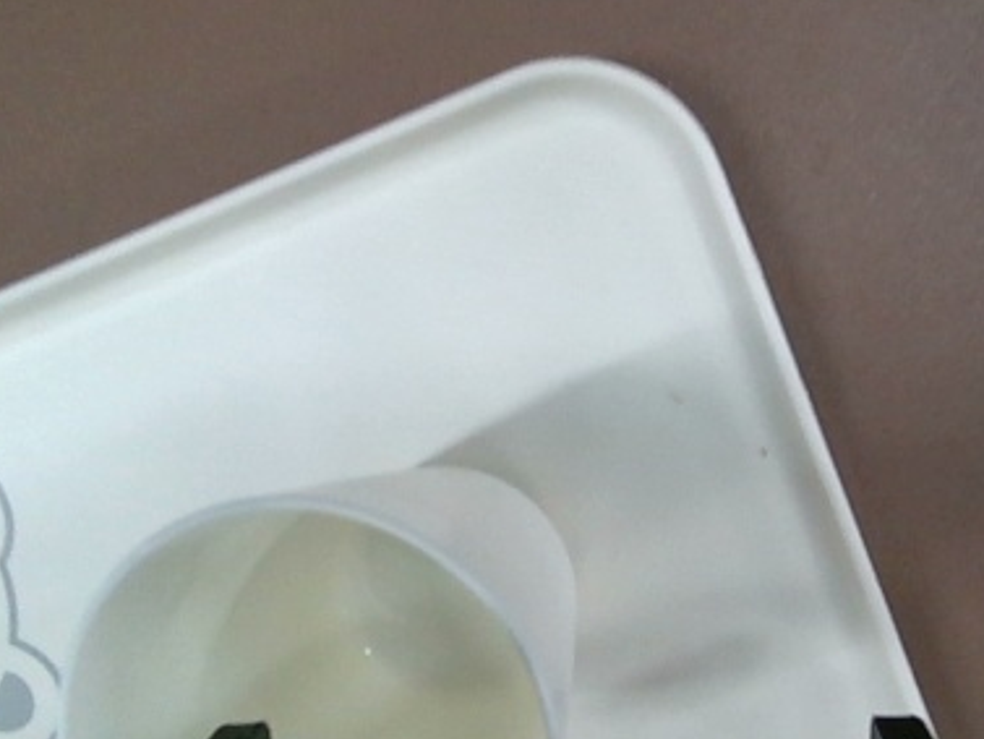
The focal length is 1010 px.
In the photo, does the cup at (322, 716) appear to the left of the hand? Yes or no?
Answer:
Yes
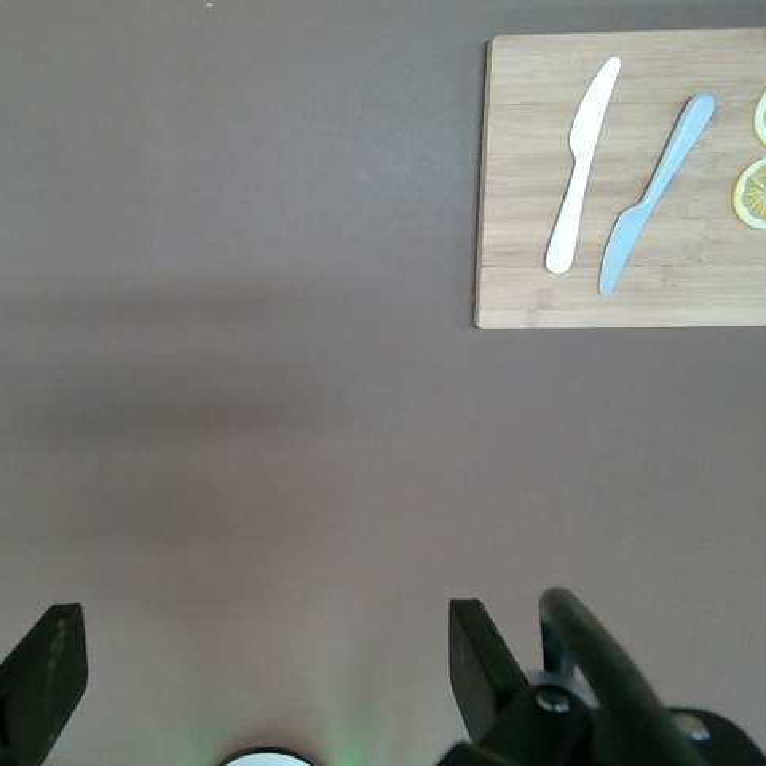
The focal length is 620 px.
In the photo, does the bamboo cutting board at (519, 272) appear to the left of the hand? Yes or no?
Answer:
No
